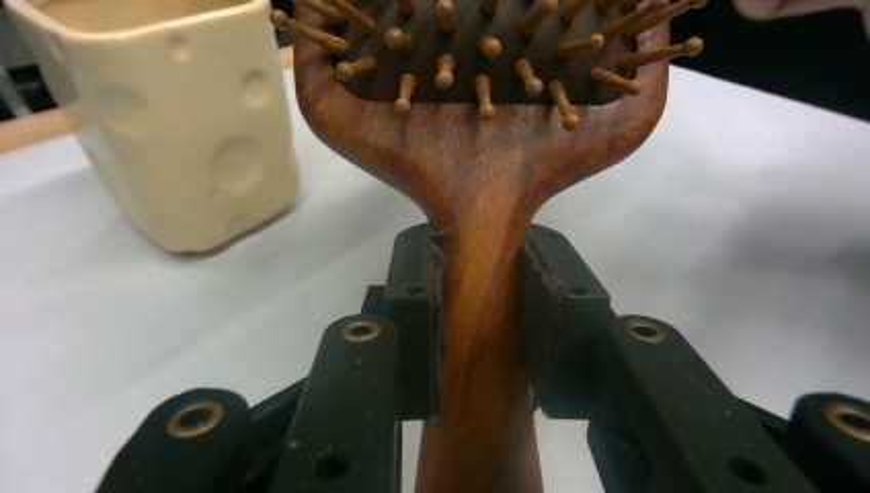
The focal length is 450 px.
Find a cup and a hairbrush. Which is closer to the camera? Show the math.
Cup: pixel (161, 66), depth ≈ 16.7 cm
Hairbrush: pixel (481, 97), depth ≈ 7.9 cm
Compare the depths: 7.9 < 16.7
Closer to the camera: hairbrush
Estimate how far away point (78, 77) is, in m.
0.163
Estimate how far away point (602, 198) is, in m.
0.286
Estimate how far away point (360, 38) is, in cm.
8.3
